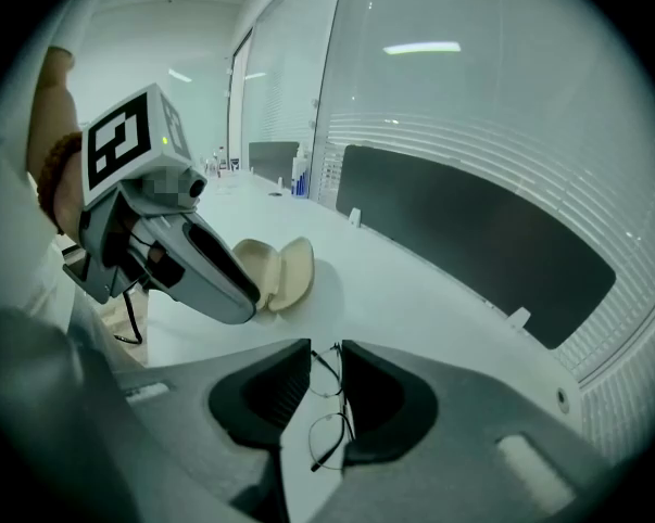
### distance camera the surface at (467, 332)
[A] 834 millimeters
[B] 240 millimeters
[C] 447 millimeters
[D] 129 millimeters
[B] 240 millimeters

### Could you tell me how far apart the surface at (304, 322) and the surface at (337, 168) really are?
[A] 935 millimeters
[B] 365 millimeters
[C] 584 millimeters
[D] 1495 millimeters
[C] 584 millimeters

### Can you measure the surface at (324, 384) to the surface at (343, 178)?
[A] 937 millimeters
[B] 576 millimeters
[B] 576 millimeters

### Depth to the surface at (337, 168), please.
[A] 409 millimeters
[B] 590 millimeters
[B] 590 millimeters

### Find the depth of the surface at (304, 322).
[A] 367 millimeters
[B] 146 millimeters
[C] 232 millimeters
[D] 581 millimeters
[C] 232 millimeters

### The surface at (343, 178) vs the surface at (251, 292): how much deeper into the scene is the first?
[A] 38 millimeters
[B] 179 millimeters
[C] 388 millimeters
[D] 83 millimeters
[C] 388 millimeters

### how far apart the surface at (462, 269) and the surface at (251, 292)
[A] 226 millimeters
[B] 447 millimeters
[B] 447 millimeters

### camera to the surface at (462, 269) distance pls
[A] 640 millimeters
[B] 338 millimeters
[B] 338 millimeters

